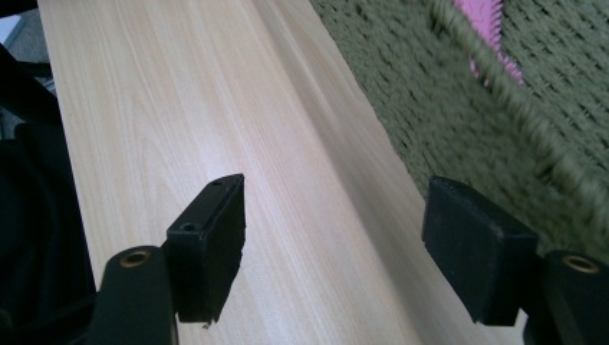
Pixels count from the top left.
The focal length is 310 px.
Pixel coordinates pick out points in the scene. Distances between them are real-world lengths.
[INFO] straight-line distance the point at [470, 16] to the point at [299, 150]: 13.5cm.
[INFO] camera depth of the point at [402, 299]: 18.4cm.
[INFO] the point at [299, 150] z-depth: 22.3cm.
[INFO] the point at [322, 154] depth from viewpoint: 21.8cm.
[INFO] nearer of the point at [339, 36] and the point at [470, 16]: The point at [470, 16].
